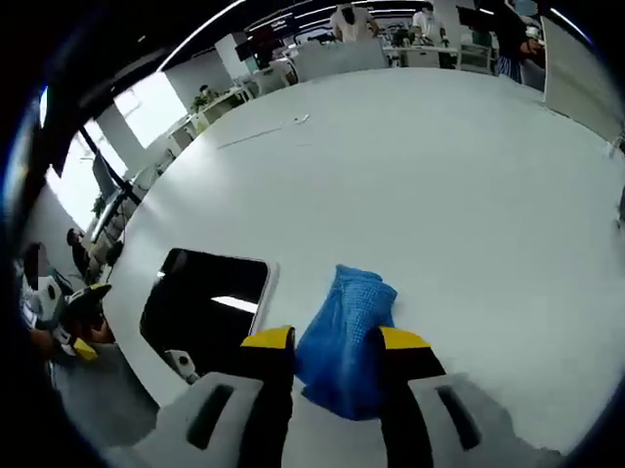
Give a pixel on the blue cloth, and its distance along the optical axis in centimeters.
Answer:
(350, 336), 10.4 centimeters

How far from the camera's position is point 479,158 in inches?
8.03

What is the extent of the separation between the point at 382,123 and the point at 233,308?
356 mm

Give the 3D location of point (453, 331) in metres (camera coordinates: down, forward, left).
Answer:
(0.070, 0.117, -0.096)

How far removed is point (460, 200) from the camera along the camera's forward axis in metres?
0.179

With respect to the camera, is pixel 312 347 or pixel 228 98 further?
pixel 228 98

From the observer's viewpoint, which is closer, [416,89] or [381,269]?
[381,269]

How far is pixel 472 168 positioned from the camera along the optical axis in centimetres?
19.8

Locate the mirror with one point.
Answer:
(205,300)

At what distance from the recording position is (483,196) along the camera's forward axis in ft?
0.563

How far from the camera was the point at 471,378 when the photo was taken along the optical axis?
90mm

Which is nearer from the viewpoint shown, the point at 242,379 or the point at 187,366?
the point at 242,379

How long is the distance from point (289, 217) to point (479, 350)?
22.8cm

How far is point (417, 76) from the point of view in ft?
1.626

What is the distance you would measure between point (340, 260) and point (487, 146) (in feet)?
0.927

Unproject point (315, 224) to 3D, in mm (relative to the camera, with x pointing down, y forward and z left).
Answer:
(-13, 214, 7)

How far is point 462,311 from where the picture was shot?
0.123 meters

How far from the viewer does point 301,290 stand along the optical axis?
17.5cm
